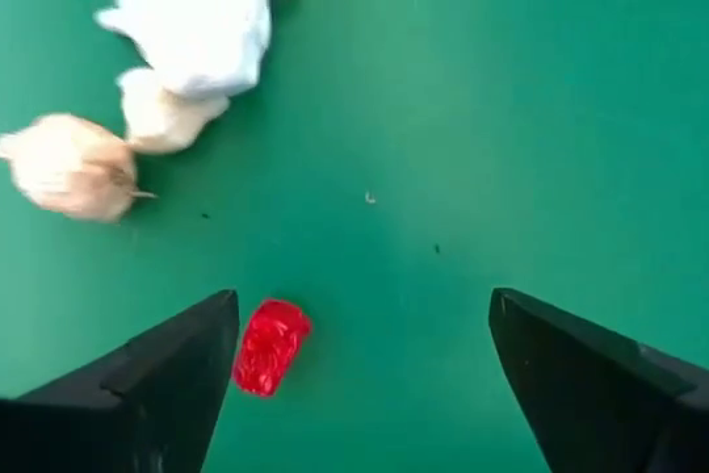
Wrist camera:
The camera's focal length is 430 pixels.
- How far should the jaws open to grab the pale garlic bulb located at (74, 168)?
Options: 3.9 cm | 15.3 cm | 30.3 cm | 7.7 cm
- 3.9 cm
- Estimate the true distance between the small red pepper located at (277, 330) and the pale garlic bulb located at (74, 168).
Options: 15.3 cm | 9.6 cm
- 9.6 cm
